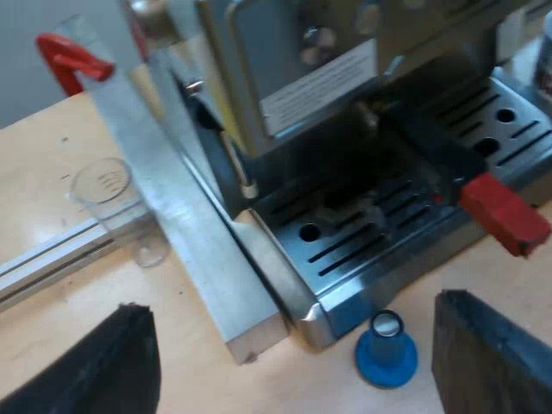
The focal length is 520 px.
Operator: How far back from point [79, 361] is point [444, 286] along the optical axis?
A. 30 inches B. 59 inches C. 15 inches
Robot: C.
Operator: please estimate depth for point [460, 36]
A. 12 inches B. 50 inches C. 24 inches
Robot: A.
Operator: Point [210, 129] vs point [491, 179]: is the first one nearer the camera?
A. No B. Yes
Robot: A.
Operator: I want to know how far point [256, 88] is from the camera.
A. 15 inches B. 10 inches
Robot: B.
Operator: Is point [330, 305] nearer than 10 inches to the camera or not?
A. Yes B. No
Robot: B.
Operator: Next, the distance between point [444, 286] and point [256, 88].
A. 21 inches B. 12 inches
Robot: B.
